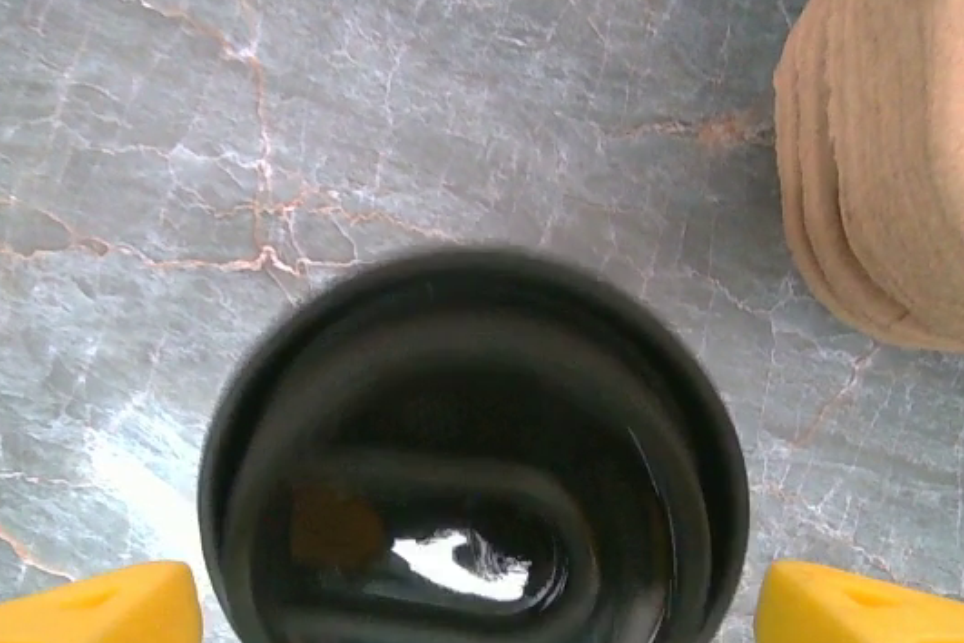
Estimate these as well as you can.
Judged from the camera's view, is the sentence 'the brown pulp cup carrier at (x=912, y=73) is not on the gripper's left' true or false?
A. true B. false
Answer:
A
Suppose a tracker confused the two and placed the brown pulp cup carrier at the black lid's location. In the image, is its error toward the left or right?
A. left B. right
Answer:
A
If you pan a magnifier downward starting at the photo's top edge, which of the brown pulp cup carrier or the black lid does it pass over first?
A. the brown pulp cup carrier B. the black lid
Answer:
A
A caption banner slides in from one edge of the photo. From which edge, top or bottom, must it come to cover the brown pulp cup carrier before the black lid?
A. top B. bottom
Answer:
A
